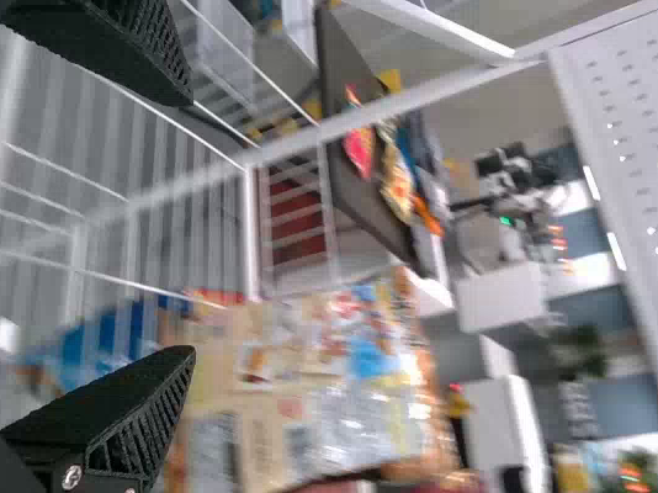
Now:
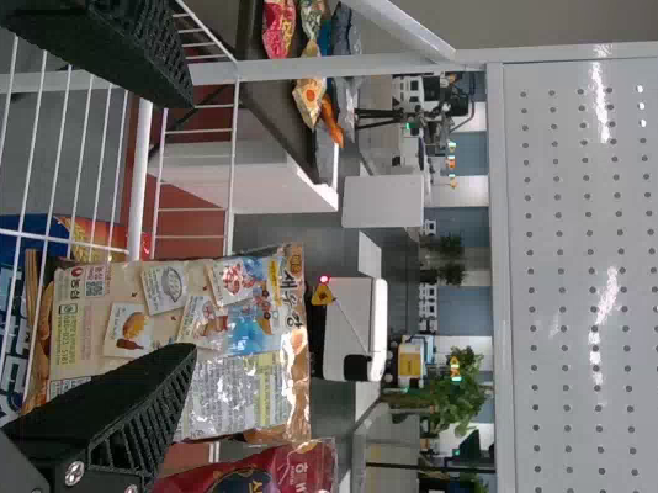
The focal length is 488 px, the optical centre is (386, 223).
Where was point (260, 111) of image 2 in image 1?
[353, 212]
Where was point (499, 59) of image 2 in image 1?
[556, 44]
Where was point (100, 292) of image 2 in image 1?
[222, 334]
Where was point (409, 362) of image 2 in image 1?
[573, 475]
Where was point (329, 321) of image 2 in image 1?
[473, 431]
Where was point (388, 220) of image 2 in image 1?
[508, 315]
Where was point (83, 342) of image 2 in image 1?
[210, 381]
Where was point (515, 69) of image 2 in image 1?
[576, 47]
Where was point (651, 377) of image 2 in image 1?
out of view
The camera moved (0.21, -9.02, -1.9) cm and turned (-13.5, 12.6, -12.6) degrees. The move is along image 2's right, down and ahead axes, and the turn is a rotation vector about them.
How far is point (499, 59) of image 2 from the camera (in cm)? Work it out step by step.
Match in image 1: (556, 44)
Lens distortion: small
With the camera's turn undone = (556, 44) rotated by (13.5, -12.6, 12.6) degrees = (504, -50)
Disparity in y = -50 − 59 = -109 px
Pixels from centre = -50 − 223 = -273 px
Depth = (focal length × move down − pixels from centre × move ahead) / disparity = (488 × (-9.02) − (-273) × (-1.9)) / (-109) = (-4401.76 − 518.7) / (-109) = -4920.46 / (-109) = 45.1 cm
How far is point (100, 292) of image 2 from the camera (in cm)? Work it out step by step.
Match in image 1: (222, 334)
Lens distortion: small
With the camera's turn undone = (222, 334) rotated by (13.5, -12.6, 12.6) degrees = (85, 169)
Disparity in y = 169 − 292 = -123 px
Pixels from centre = 169 − 223 = -54 px
Depth = (focal length × move down − pixels from centre × move ahead) / disparity = (488 × (-9.02) − (-54) × (-1.9)) / (-123) = (-4401.76 − 102.6) / (-123) = -4504.36 / (-123) = 36.6 cm
